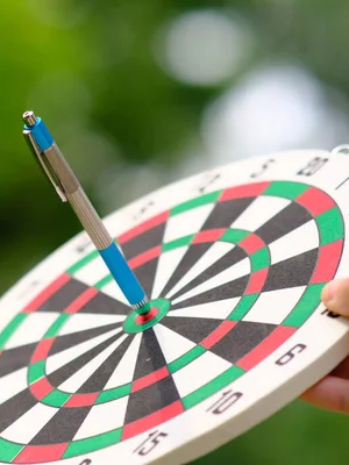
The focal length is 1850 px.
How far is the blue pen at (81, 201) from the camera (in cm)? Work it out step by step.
Edge pixels: (23, 112), (144, 314)
Real size parallel to the image plane ≈ 13.5 cm
Size in the image = √((144 - 23)² + (314 - 112)²) = 235 px
Depth = focal length × real size / size in the image = 1850 × 13.5 / 235 = 106.3 cm
